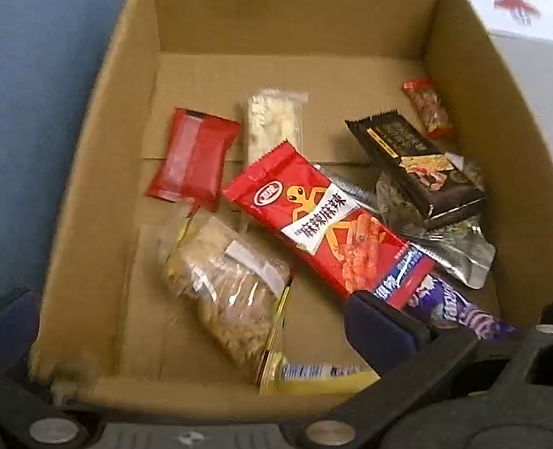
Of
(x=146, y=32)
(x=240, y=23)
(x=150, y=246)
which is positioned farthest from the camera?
(x=240, y=23)

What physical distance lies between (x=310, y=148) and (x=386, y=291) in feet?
0.454

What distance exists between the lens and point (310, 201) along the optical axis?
31.4 centimetres

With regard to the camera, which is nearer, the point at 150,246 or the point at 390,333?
the point at 390,333

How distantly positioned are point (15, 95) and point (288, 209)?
19.1 centimetres

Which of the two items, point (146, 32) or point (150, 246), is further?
point (146, 32)

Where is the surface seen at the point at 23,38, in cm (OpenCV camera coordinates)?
(-17.4, -13.0, 27.6)

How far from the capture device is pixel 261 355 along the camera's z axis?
28.0cm

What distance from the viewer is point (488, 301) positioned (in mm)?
310

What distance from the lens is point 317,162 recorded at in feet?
1.215

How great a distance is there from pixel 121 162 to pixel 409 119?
24.7 cm

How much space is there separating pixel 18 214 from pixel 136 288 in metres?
0.099

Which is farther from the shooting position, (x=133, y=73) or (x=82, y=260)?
(x=133, y=73)

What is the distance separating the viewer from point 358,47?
0.428 m

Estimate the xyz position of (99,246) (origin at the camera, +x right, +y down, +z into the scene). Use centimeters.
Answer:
(-10.2, 1.4, 26.0)

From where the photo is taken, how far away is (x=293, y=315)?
306mm

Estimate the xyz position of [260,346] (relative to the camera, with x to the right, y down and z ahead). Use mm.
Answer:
(-8, 74, 279)

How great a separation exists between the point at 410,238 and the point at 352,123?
96 mm

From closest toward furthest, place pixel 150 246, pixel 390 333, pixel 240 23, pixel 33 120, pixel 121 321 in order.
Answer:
pixel 390 333 → pixel 33 120 → pixel 121 321 → pixel 150 246 → pixel 240 23

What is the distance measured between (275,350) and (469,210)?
15.4 cm

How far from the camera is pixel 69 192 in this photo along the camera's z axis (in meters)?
0.229

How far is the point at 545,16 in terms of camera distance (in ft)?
1.771

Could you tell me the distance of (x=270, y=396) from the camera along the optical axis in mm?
188
